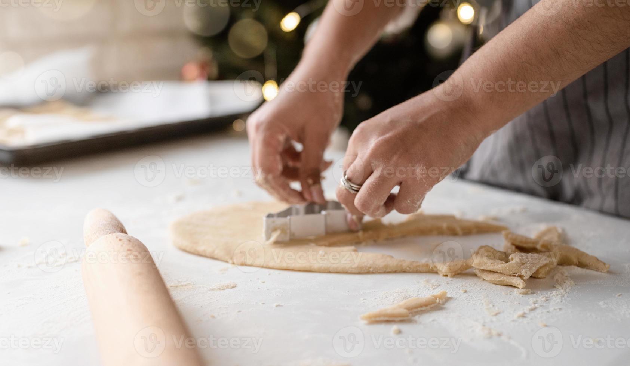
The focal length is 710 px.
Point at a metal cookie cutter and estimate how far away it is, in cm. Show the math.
Pixel: (306, 221)
Edges: (263, 228), (345, 215)
Apparent size = sqrt((345 - 263)^2 + (228 - 215)^2) = 83 px
Real size: about 7.4 cm
Depth = focal length * real size / apparent size = 710 * 7.4 / 83 = 63.3 cm
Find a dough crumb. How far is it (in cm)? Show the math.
Pixel: (404, 309)
Edges: (362, 319), (445, 296)
Apparent size = sqrt((445 - 362)^2 + (319 - 296)^2) = 86 px
Real size: about 6.1 cm
Depth = focal length * real size / apparent size = 710 * 6.1 / 86 = 50.4 cm
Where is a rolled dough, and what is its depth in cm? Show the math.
Pixel: (309, 252)
Edges: (173, 237), (503, 229)
Apparent size = sqrt((503 - 173)^2 + (237 - 229)^2) = 330 px
Real size: about 29.1 cm
Depth = focal length * real size / apparent size = 710 * 29.1 / 330 = 62.6 cm
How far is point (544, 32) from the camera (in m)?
0.525
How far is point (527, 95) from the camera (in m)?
0.546
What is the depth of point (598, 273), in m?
0.560
